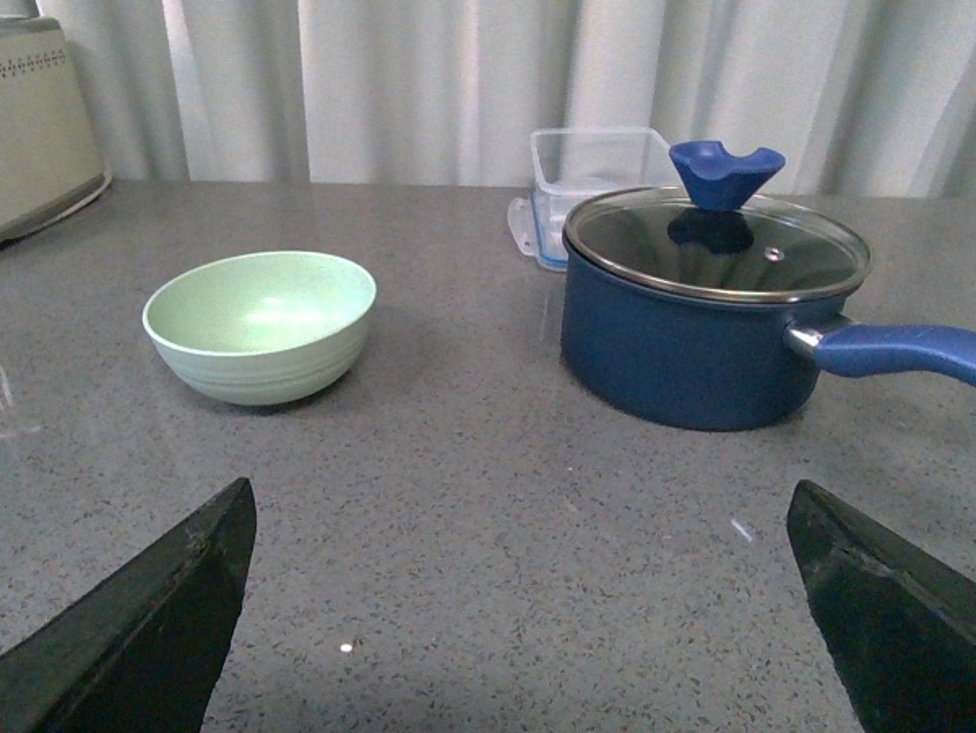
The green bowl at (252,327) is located 14 in from the end effector's fingertips.
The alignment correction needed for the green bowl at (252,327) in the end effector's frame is 6 in to the left and 5 in down.
